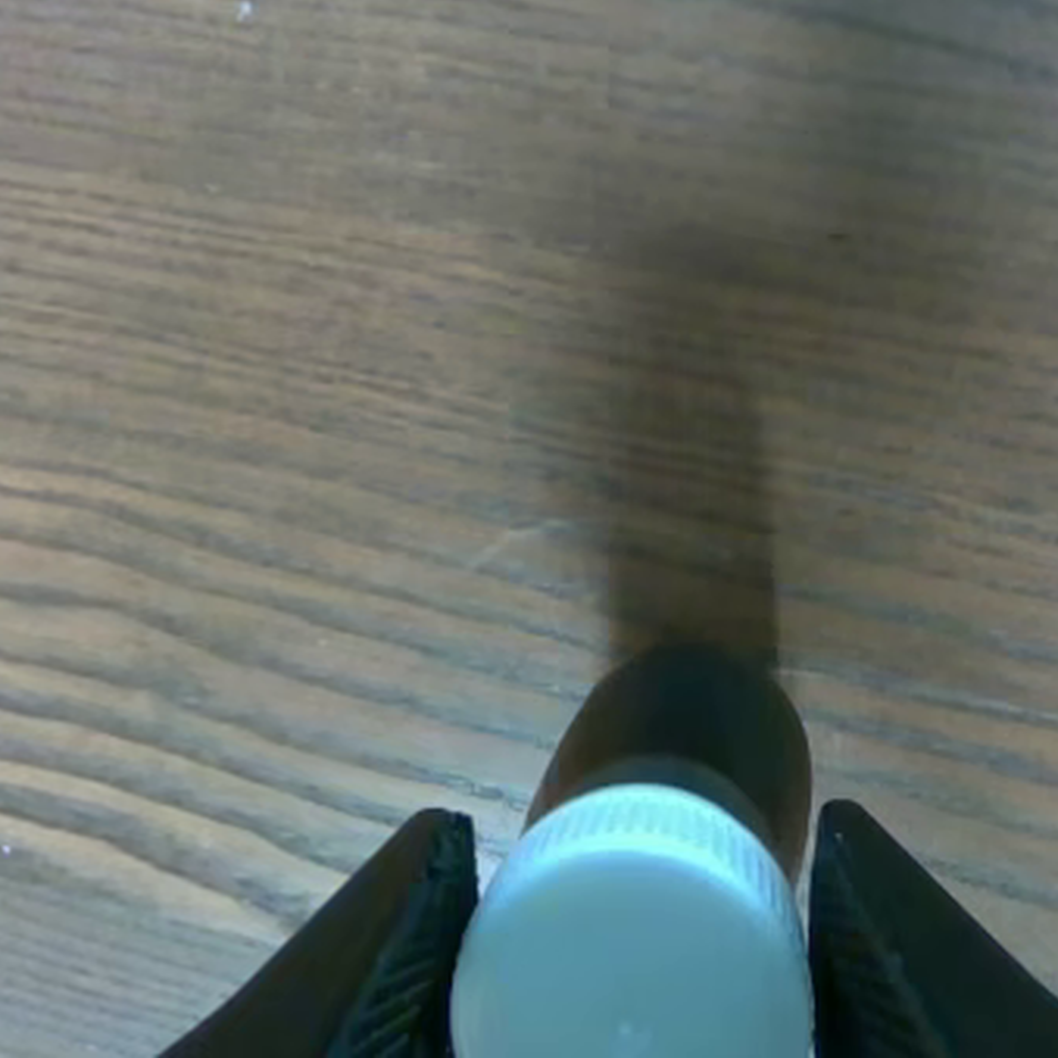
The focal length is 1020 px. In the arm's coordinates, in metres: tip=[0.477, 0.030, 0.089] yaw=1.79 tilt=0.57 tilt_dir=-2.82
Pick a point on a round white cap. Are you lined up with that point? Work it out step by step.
Round white cap: pixel (631, 959)
Spot straight below the gripper: (605, 857)
Error right in the image ≈ 0.004 m
Error up in the image ≈ -0.001 m
Image right, in the arm's axes = (cos(yaw), sin(yaw)) = (cos(1.79), sin(1.79)) = (-0.217, 0.976)
Image up, in the arm's axes = (-sin(yaw), cos(yaw)) = (-0.976, -0.217)
Move = error right × image right + error up × image up = 0.004 × (-0.217, 0.976) + (-0.001) × (-0.976, -0.217) = (0.000, 0.004) m
Goal = tip + move = (0.477, 0.030) + (0.000, 0.004) = (0.477, 0.034) m
Distance to move = √(0.000² + 0.004²) = 0.004 m
Lined up (within 0.02 m)? 0.004 < 0.02, so yes
